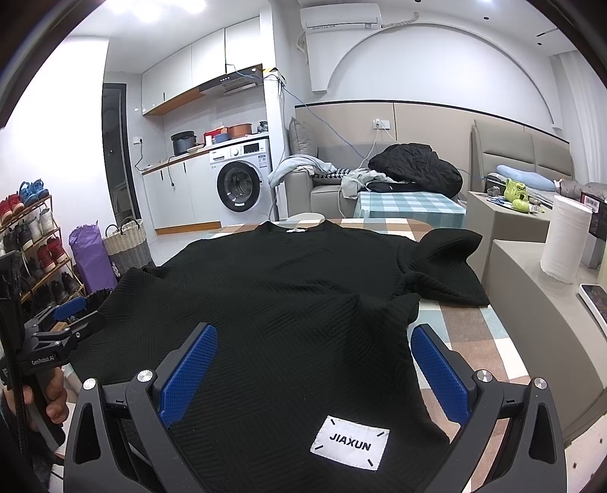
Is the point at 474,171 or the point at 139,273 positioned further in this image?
the point at 474,171

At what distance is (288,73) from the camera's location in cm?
204.0

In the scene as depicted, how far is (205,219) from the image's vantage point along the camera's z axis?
2.77 metres

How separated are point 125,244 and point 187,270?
154.8 cm

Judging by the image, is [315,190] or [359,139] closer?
[315,190]

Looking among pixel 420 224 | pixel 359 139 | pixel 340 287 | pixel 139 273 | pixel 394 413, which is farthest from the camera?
pixel 359 139

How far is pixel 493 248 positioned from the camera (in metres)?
0.36

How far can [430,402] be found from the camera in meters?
0.17

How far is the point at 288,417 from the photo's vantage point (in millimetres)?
176

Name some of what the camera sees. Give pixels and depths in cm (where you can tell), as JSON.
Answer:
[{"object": "white JIAXUN label", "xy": [350, 443], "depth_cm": 14.7}, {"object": "checked table", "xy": [474, 341], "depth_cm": 22.3}, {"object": "paper roll", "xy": [565, 239]}]

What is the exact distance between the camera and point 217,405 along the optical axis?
18.5cm

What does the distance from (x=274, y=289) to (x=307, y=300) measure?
77 millimetres

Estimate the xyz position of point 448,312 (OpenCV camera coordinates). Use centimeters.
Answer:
(19.5, 7.3, 28.1)

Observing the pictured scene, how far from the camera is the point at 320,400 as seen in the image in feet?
0.63

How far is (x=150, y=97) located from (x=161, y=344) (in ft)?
12.70

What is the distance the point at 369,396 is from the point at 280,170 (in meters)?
2.05

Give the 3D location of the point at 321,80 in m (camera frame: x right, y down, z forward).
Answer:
(0.134, -2.235, 2.244)

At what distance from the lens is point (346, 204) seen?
1961 mm
